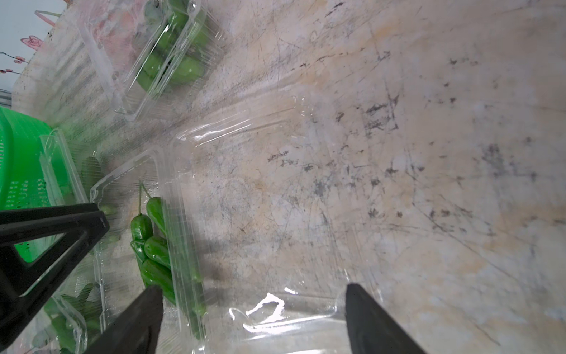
The camera is separated from the point at (526, 332) by 5.8 inches.
The camera is separated from the point at (72, 333) by 9.8 inches.
The camera is separated from the point at (537, 316) by 5.7 inches.
The camera is separated from the point at (417, 292) by 6.5 inches.
The camera is separated from the point at (44, 87) by 18.6 inches.
The camera is separated from the point at (234, 65) by 9.2 inches.
